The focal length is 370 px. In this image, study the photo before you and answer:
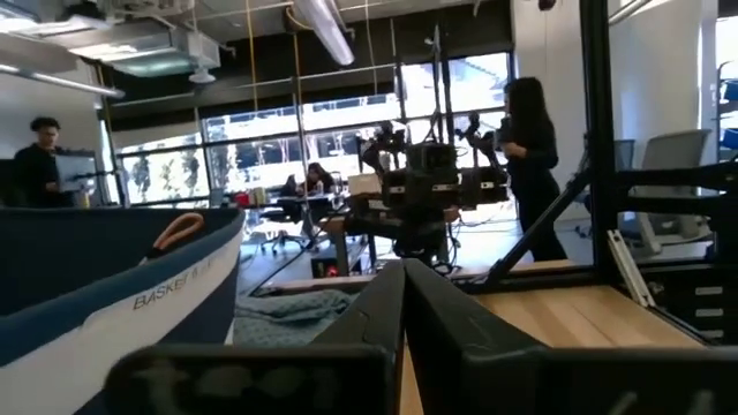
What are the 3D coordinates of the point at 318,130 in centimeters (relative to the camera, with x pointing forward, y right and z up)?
(420.1, -59.0, 90.6)

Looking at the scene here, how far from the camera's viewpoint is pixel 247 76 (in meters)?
4.330

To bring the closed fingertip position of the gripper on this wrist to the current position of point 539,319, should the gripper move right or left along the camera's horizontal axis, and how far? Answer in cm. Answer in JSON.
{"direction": "right", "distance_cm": 26.7}

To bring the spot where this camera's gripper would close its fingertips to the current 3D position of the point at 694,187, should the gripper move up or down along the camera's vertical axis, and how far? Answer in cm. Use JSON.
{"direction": "up", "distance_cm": 6.3}

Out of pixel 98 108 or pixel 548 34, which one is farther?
pixel 98 108

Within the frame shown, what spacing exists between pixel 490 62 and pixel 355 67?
142.8 cm

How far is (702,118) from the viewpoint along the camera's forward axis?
3236 mm

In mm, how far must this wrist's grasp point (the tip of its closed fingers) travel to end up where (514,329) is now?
46

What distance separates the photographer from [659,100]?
3.348m

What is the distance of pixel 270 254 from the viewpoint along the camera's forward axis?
164.62 inches

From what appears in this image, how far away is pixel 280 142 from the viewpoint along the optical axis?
168.22 inches

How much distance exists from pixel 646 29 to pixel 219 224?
4.359 m

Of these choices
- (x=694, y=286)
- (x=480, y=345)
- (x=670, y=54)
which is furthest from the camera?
(x=670, y=54)

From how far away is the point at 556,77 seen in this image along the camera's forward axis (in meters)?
3.564

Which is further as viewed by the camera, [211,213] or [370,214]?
[370,214]

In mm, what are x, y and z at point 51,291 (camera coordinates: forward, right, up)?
(333, -288, -72)

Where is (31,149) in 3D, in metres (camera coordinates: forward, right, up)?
(3.409, -3.132, 0.574)

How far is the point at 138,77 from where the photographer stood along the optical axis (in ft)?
14.469

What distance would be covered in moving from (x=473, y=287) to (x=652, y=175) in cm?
38.5

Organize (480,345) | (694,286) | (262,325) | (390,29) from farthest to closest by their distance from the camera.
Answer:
(390,29)
(694,286)
(262,325)
(480,345)

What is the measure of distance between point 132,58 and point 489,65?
3860 millimetres

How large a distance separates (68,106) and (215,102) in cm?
147.7

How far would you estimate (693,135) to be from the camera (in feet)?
7.101

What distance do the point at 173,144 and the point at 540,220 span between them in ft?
15.211

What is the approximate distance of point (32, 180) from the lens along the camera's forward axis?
11.055 ft

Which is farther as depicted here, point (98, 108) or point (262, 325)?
point (98, 108)

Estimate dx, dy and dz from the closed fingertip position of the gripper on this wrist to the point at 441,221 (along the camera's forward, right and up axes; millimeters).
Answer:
(604, 123, -1)
